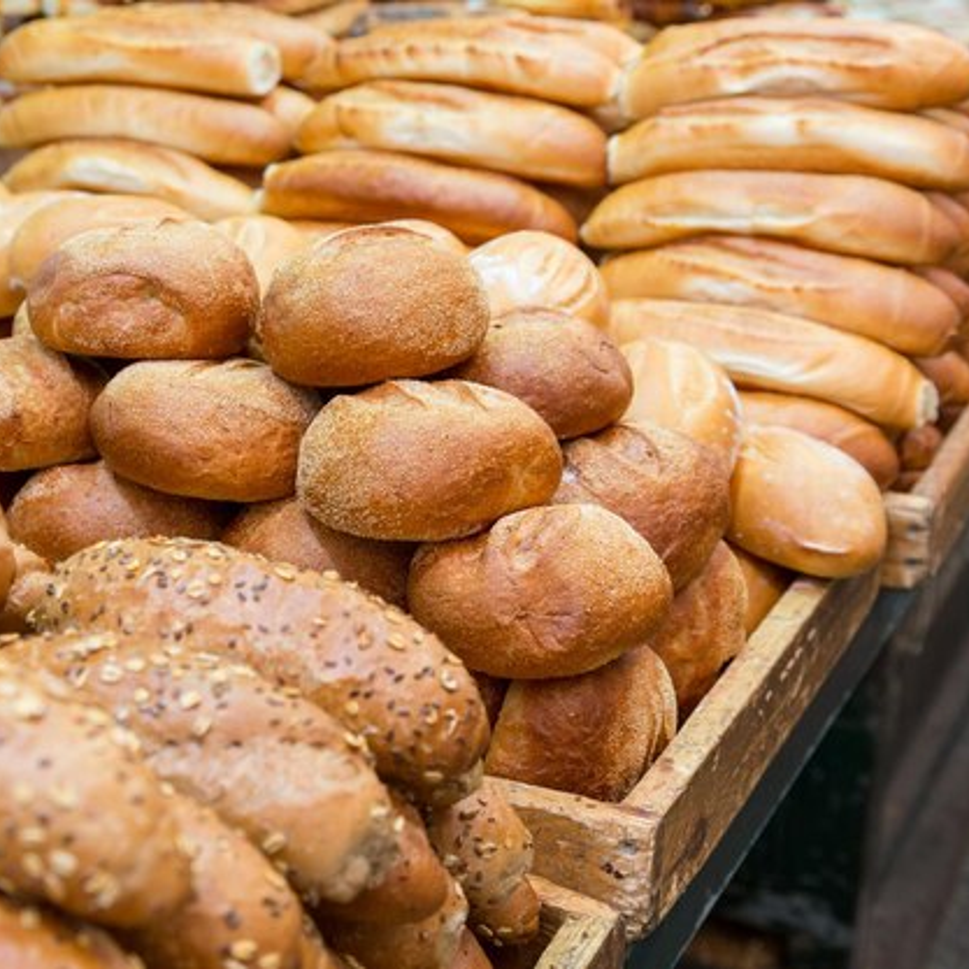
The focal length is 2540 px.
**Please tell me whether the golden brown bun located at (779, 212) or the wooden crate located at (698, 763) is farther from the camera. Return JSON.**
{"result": "golden brown bun"}

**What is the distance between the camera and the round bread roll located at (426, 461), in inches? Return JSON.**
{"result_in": 42.4}

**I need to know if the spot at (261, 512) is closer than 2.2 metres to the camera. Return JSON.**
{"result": true}

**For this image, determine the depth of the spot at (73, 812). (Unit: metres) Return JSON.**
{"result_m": 0.799}

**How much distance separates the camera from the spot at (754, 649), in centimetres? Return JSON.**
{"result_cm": 123.7}

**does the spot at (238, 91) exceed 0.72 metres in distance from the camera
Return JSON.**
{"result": true}

